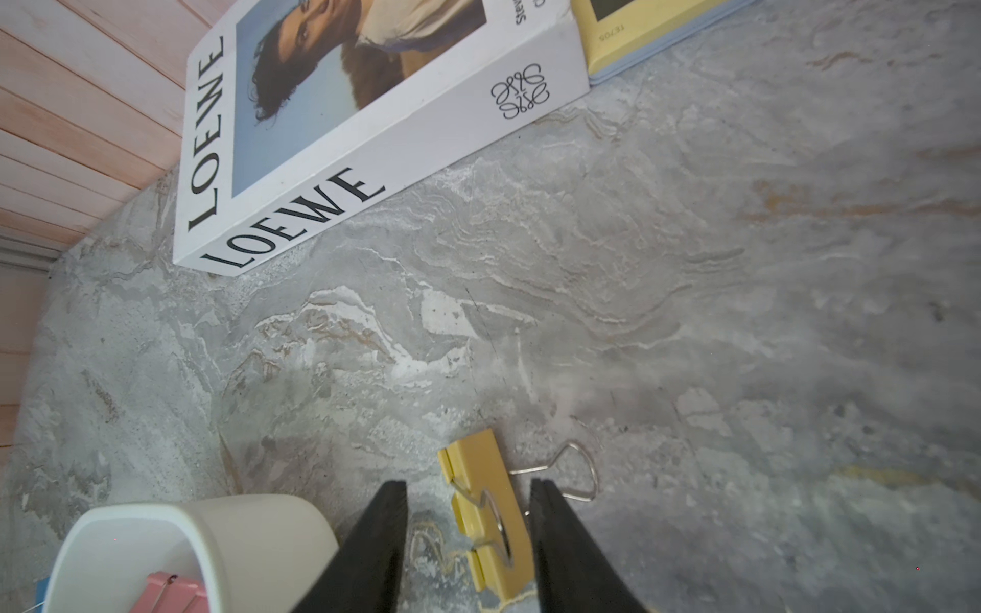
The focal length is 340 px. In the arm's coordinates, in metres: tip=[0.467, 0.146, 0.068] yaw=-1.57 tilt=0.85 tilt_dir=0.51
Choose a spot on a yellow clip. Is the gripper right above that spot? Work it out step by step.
Yellow clip: pixel (497, 530)
Going straight down, the gripper lands at: (532, 466)
Error right in the picture ≈ -0.009 m
Error up in the picture ≈ -0.019 m
Picture right, in the arm's axes = (cos(yaw), sin(yaw)) = (cos(-1.57), sin(-1.57)) = (0.001, -1.000)
Picture up, in the arm's axes = (-sin(yaw), cos(yaw)) = (1.000, 0.001)
Move = error right × picture right + error up × picture up = -0.009 × (0.001, -1.000) + (-0.019) × (1.000, 0.001) = (-0.019, 0.009) m
New position = tip + move = (0.467, 0.146) + (-0.019, 0.009) = (0.448, 0.155) m
Distance to move = √((-0.019)² + 0.009²) = 0.021 m
Lined up (within 0.02 m)? 0.021 ≥ 0.02, so no
